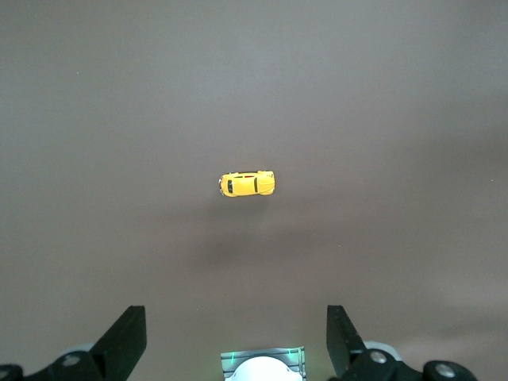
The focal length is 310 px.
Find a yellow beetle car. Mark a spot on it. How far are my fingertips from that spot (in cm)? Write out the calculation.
Where the fingertips would meet: pixel (237, 310), depth ~ 16.4 cm
Yellow beetle car: pixel (235, 184), depth ~ 59.0 cm
Ahead = object depth - fingertip depth = 59.0 - 16.4 = 42.6 cm
Right of the fingertips ~ -3.0 cm
Down from the fingertips ~ -8.0 cm
Distance = sqrt(ahead**2 + right**2 + down**2) = sqrt(42.6**2 + (-3.0)**2 + (-8.0)**2) = 43.4 cm
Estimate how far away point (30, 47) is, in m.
0.560
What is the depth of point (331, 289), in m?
0.679
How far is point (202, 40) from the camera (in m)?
0.564
